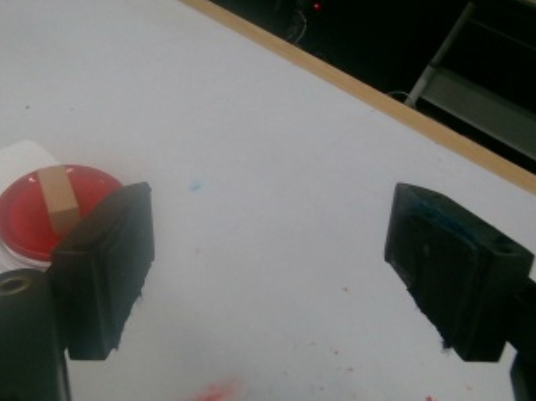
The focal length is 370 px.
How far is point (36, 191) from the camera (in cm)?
22.9
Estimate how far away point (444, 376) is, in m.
0.218
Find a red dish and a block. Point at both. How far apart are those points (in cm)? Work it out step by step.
Red dish: at (26, 218), depth ≈ 21.5 cm
Block: at (58, 199), depth ≈ 19.7 cm
Offset in the image plane ≈ 3.0 cm
Depth offset = 21.5 - 19.7 = 1.8 cm
Distance = √(offset in the image plane² + depth offset²) = √(3.0² + 1.8²) = 3.5 cm
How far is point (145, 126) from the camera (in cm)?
31.9
